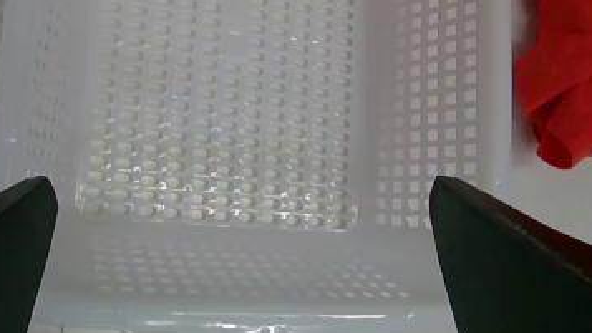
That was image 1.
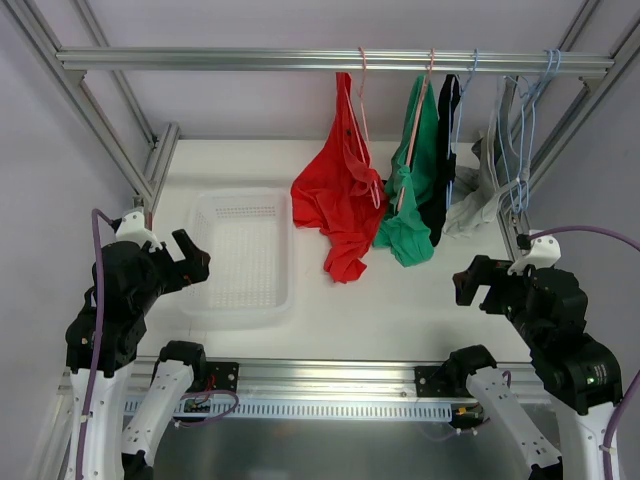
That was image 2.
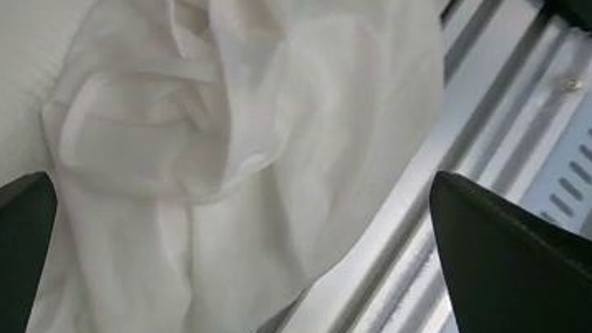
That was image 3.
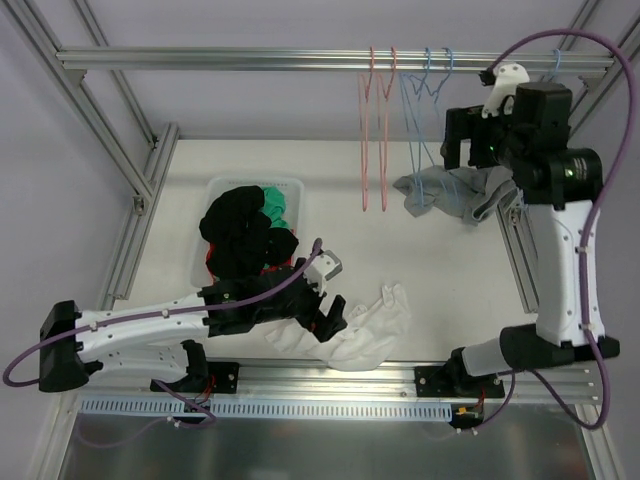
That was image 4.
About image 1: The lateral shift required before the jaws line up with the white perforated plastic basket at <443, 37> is 4.7 inches right.
